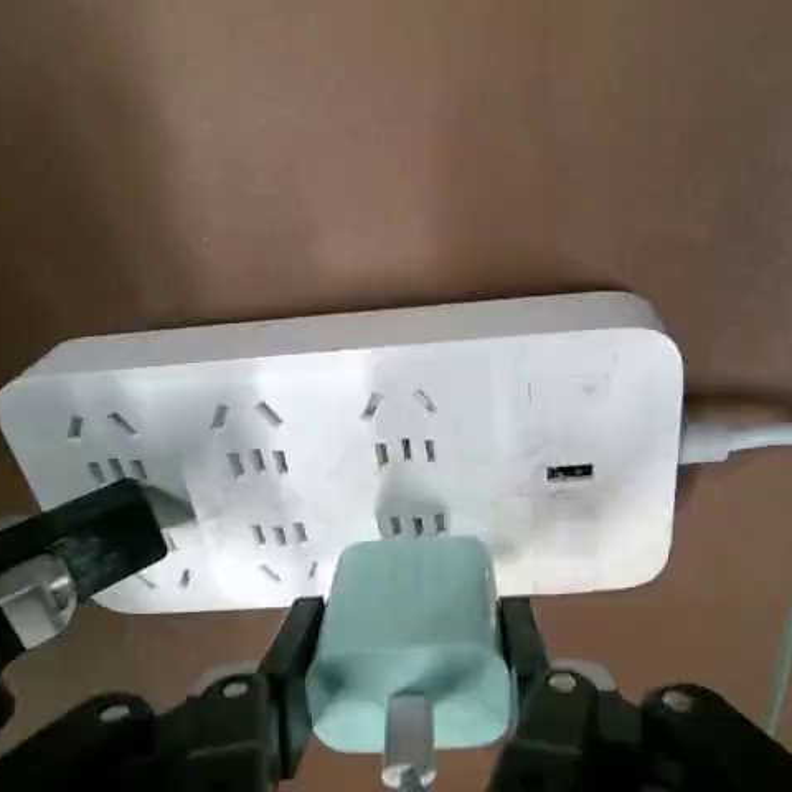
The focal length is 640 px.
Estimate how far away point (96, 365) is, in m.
0.17
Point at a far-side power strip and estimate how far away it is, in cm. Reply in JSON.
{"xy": [594, 535], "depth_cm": 18.5}
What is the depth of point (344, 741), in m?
0.13
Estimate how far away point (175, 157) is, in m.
0.16
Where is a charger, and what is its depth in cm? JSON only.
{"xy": [411, 578], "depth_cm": 14.4}
